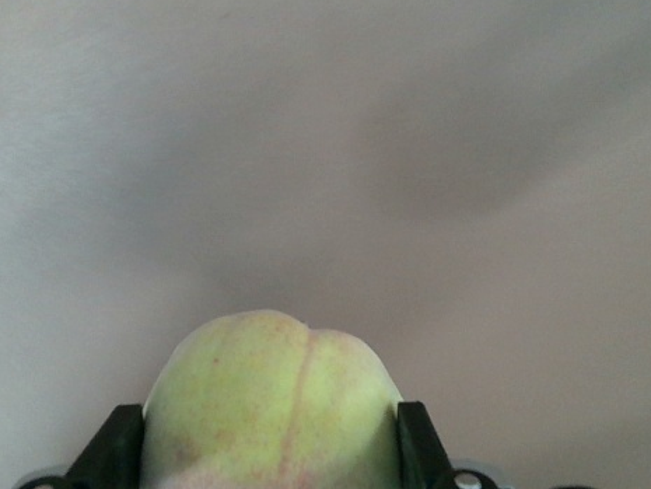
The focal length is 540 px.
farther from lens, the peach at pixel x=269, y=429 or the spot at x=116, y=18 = The spot at x=116, y=18
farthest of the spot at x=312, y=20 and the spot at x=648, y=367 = The spot at x=648, y=367
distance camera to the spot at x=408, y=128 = 10 inches
